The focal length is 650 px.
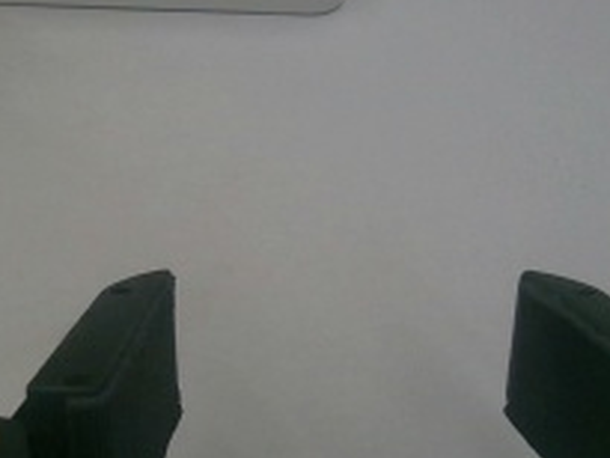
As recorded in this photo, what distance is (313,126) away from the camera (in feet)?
0.813

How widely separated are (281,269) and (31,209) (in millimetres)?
84

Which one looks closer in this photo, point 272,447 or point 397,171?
point 272,447

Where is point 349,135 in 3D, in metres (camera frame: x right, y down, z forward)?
(0.016, -0.034, 0.245)

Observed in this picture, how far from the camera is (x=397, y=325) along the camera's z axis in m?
0.184

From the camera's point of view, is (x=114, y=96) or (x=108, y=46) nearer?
(x=114, y=96)

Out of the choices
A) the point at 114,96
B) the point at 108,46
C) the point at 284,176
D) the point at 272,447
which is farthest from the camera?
the point at 108,46

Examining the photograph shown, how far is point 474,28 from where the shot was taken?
1.009 feet

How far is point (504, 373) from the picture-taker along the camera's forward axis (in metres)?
0.174

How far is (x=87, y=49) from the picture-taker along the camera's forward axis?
0.276m

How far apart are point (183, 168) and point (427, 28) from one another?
0.473 feet

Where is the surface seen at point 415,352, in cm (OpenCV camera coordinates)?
(3.0, 3.4, 17.8)

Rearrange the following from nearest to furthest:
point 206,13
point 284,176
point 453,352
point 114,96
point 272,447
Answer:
point 272,447 < point 453,352 < point 284,176 < point 114,96 < point 206,13

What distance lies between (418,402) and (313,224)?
69 mm

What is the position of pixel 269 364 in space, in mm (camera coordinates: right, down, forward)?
(-10, 36, 171)

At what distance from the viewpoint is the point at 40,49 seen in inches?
10.77

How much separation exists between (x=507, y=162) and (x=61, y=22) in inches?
7.90

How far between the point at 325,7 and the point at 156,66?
0.086 meters

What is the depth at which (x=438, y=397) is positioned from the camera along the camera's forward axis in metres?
0.168

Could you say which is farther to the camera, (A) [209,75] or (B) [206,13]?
(B) [206,13]

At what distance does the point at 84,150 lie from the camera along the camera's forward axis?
0.751 ft

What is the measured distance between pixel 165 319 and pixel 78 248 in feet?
0.383

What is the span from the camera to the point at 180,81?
262mm
